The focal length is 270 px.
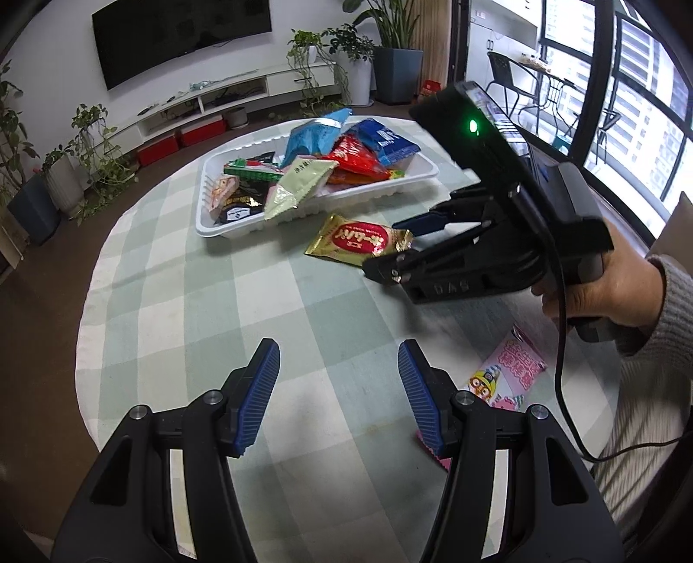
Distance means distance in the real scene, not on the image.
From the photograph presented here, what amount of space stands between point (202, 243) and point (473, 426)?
292 mm

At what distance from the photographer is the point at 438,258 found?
0.524 ft

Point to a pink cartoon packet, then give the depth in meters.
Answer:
(506, 376), 0.157 meters

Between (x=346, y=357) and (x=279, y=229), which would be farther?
(x=279, y=229)

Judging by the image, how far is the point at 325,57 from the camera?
60.88 inches

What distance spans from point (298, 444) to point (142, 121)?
216.7 cm

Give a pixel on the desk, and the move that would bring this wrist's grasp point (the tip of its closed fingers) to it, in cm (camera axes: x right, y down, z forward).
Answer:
(217, 303), offset (-10.6, -1.2, 8.7)

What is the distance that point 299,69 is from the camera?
148.2cm

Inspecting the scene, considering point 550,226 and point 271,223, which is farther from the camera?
point 271,223

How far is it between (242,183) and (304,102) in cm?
185.9

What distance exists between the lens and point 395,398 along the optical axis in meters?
0.164

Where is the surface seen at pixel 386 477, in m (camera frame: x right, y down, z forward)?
(0.030, 0.124, 0.131)

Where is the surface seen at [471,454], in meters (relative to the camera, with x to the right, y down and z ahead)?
(0.034, 0.045, 0.051)

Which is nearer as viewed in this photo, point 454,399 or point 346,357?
point 454,399

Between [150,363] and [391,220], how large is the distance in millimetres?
272

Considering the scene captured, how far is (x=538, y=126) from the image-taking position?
180.2 centimetres

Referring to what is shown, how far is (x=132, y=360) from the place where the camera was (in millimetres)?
181

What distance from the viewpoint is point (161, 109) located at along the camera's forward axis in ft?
4.130

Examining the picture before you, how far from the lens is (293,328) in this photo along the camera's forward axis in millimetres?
201
